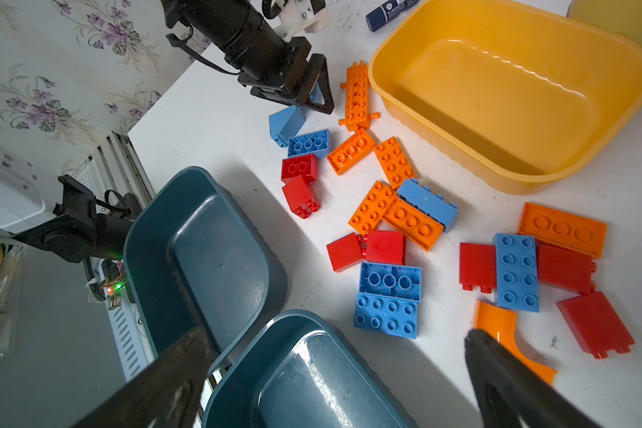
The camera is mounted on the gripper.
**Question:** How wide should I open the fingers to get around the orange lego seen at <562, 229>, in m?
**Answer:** 0.032 m

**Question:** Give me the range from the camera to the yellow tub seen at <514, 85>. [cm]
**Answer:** 32.1 cm

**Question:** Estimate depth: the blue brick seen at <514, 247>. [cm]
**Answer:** 25.2 cm

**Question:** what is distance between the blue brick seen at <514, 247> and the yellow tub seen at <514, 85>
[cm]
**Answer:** 18.9 cm

